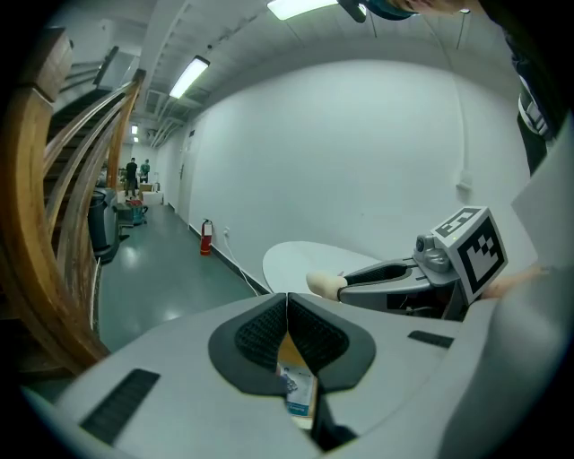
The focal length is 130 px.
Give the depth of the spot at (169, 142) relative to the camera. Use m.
Seen from the camera, the spot at (169, 142) lies at a depth of 3.572 m.
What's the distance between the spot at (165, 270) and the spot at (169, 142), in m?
Between the spot at (165, 270) and the spot at (169, 142), the distance is 5.165 m.
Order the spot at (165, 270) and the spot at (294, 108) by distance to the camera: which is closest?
From the camera's viewpoint, the closer of the spot at (165, 270) and the spot at (294, 108) is the spot at (294, 108).
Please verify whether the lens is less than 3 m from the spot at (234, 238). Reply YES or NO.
YES.
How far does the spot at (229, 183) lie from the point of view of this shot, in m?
The distance from the camera to the spot at (229, 183) comes out to 1.437 m.
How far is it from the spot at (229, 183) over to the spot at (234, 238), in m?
Straight-line distance, the spot at (229, 183) to the spot at (234, 238): 0.620 m.
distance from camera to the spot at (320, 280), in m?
The distance from the camera to the spot at (320, 280) comes out to 0.167 m.
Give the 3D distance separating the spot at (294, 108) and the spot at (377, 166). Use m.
The Euclidean distance from the spot at (294, 108) to the spot at (377, 166) measures 0.820 m.
